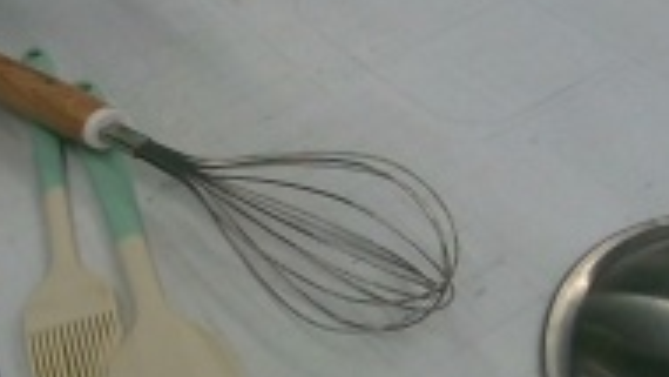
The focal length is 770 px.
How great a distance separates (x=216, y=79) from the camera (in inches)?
14.01

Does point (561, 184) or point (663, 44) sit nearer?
point (561, 184)

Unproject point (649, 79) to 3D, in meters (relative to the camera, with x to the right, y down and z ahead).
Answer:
(0.138, -0.048, 0.352)

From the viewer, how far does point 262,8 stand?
15.75 inches

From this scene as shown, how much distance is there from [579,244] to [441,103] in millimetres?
92

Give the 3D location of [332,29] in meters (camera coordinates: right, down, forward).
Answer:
(-0.002, -0.078, 0.384)

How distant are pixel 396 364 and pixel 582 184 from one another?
11.1 cm

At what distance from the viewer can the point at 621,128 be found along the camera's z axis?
327 millimetres

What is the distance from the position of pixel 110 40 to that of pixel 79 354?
0.632 feet

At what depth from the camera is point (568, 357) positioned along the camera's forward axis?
0.801 feet

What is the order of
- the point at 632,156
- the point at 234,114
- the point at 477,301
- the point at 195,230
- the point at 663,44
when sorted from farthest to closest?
the point at 663,44 > the point at 234,114 > the point at 632,156 > the point at 195,230 > the point at 477,301

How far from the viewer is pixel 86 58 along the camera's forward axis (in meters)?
0.370

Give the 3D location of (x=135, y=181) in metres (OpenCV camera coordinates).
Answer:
(-0.081, -0.003, 0.307)

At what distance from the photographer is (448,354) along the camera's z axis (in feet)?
0.815

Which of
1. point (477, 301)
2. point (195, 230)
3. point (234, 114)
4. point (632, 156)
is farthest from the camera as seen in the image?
point (234, 114)

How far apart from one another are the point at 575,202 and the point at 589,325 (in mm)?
59

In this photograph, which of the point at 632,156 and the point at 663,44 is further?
the point at 663,44

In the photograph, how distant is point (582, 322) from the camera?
0.832 ft

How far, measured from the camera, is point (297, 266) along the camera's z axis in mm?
275

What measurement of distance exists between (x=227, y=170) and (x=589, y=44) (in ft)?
0.602

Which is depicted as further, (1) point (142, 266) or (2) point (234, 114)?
(2) point (234, 114)

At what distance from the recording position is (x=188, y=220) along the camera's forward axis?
292 millimetres

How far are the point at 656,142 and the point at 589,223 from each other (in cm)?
5.8
